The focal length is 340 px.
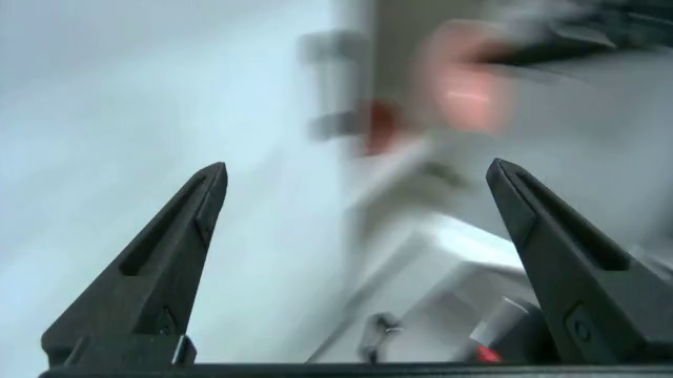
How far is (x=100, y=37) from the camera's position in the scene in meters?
0.161

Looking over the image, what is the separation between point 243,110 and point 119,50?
88 millimetres

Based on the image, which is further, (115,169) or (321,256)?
(321,256)

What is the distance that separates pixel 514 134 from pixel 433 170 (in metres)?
0.200

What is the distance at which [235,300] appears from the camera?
34.9cm

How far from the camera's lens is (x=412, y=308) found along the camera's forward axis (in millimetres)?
823

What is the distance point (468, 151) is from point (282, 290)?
1.680ft

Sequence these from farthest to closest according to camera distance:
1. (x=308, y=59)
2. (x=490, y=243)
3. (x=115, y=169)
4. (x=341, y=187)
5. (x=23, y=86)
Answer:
(x=490, y=243) → (x=341, y=187) → (x=308, y=59) → (x=115, y=169) → (x=23, y=86)

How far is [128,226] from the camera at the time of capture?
8.65 inches

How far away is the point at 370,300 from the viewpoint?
833 mm

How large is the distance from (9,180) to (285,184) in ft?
0.639

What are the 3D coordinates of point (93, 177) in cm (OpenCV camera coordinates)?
(-13.5, -1.0, 18.9)

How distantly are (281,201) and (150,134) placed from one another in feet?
0.483

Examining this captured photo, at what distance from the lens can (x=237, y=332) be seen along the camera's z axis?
0.382 m

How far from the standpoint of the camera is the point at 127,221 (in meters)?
0.217

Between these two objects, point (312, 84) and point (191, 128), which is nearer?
point (191, 128)

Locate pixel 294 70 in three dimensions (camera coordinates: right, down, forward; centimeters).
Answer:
(-3.2, -9.7, 26.6)

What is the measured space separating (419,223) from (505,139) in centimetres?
28.1

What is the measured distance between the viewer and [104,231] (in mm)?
208

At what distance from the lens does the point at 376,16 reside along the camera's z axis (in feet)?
2.277

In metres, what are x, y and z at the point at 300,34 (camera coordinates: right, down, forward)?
(-0.027, -0.120, 0.252)

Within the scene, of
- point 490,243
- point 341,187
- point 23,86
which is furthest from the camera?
point 490,243

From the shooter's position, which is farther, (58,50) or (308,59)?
(308,59)
